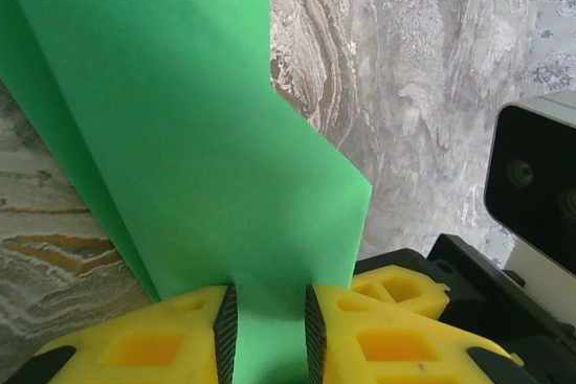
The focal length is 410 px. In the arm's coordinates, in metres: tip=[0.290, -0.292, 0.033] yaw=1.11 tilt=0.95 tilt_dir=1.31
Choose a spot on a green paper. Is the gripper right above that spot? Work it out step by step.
Green paper: at (176, 110)
Going straight down, the gripper lands at: (264, 304)
Offset right in the image: about -0.018 m
Offset up in the image: about 0.047 m
Image right, in the arm's axes = (cos(yaw), sin(yaw)) = (cos(1.11), sin(1.11)) = (0.445, 0.896)
Image up, in the arm's axes = (-sin(yaw), cos(yaw)) = (-0.896, 0.445)
Move = offset right * image right + offset up * image up = -0.018 * (0.445, 0.896) + 0.047 * (-0.896, 0.445) = (-0.050, 0.005) m
New position = tip + move = (0.290, -0.292) + (-0.050, 0.005) = (0.240, -0.287) m
Distance to move = sqrt((-0.050)^2 + 0.005^2) = 0.050 m
Lined up (within 0.02 m)? 0.050 >= 0.02, so no
